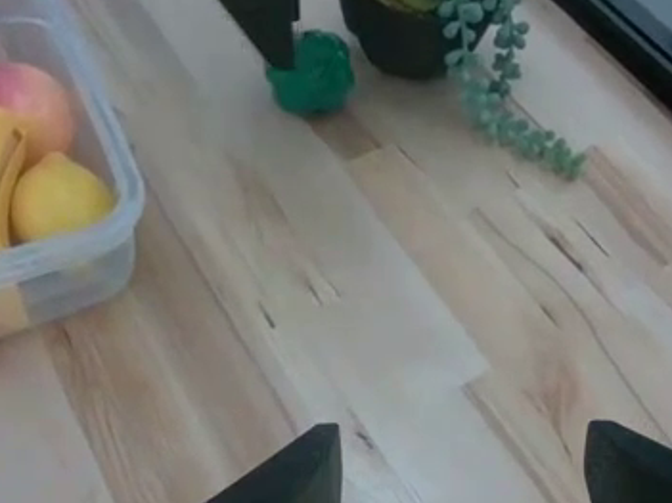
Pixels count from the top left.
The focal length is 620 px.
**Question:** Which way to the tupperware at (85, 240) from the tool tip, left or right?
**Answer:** Left, I think.

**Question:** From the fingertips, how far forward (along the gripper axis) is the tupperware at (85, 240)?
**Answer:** Estimated 132 millimetres.

